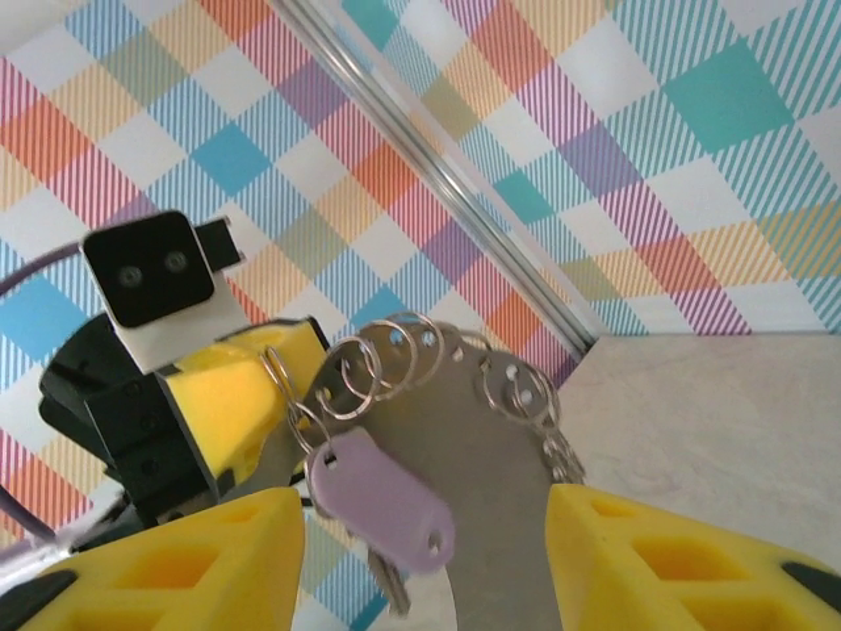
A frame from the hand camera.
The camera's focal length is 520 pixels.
the lilac tag measured width - 0.02 meters
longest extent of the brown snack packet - Not found
pixel of the grey holed plate - x=506, y=485
